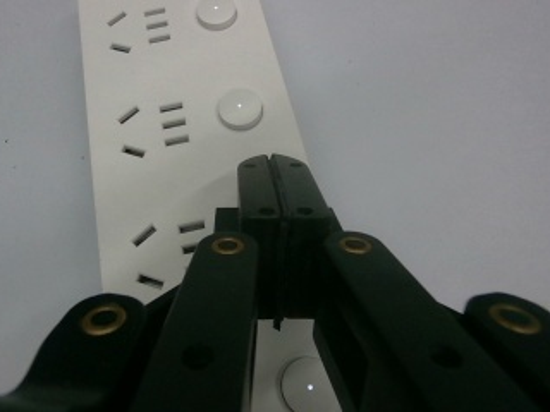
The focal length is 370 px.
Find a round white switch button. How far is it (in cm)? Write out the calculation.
Pixel: (239, 107)
Endpoints: (217, 109), (262, 109)
Span in pixels = 262 - 217 = 45 px
Real span ≈ 1.5 cm
Distance from the camera = focal length · real span / span in pixels = 370 · 1.5 / 45 = 12.3 cm
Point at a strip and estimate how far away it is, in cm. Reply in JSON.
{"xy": [162, 146], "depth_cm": 12.0}
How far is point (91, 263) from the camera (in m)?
0.140
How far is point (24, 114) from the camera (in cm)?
16.3
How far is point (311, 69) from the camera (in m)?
0.166
